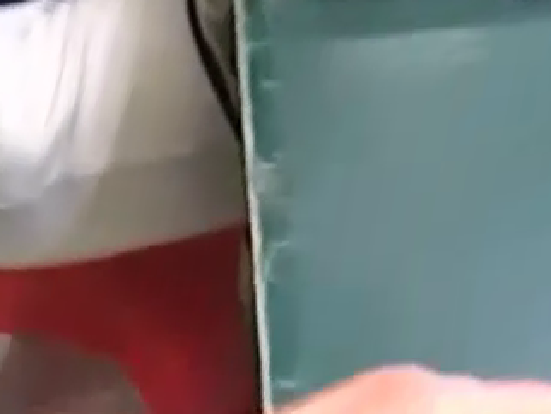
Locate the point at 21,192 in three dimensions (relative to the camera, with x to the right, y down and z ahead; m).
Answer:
(-0.144, -0.008, 0.667)

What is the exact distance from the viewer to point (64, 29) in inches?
27.53

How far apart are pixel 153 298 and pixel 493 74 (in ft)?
1.21

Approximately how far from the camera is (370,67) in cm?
47.8

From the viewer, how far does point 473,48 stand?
47.9cm

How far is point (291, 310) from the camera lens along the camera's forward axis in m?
0.42

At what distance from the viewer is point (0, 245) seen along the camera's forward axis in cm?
77.3

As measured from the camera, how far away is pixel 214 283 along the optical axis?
30.02 inches

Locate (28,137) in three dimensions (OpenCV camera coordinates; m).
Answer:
(-0.138, -0.039, 0.658)

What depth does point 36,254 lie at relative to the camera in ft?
2.56

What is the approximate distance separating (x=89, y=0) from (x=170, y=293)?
20.2cm

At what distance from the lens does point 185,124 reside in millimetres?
670

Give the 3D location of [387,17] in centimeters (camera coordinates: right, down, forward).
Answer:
(4.8, -8.0, 49.3)

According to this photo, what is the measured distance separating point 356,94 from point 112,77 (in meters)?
0.26

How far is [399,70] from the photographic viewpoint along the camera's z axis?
1.563ft
